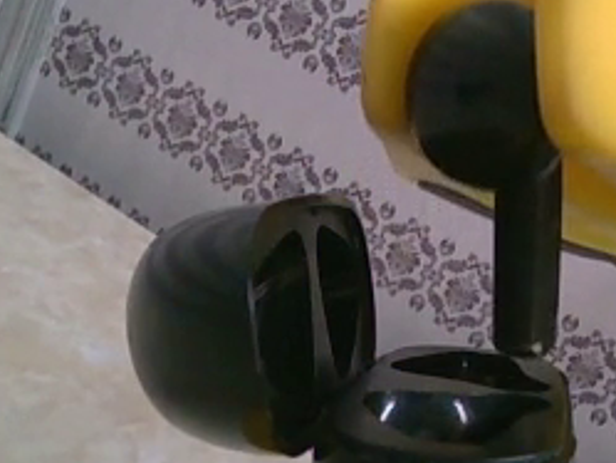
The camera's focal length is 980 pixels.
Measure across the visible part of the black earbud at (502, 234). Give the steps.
Physical span ≈ 3.0 cm
Opposite edges: (460, 11), (526, 356)
Apparent span = sqrt((526 - 460)^2 + (356 - 11)^2) = 351 px
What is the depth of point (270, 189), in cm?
86.2
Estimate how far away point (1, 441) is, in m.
0.517
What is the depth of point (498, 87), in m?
0.074
